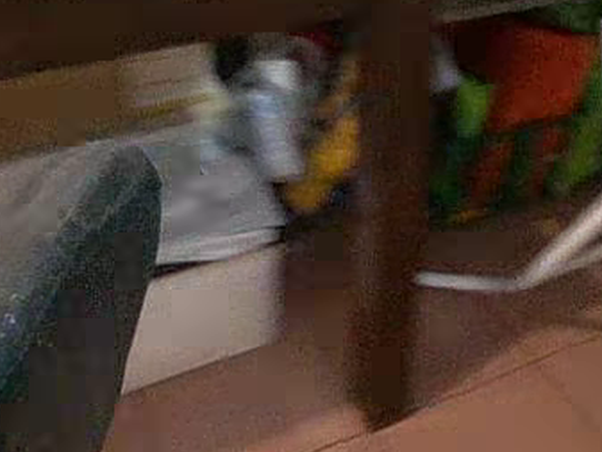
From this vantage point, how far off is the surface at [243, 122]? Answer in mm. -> 1093
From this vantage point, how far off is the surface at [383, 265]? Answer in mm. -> 838
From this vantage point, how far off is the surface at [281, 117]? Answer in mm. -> 1061
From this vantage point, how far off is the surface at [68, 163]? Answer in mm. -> 90
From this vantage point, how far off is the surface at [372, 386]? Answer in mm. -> 978
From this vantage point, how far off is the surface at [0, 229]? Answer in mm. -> 76
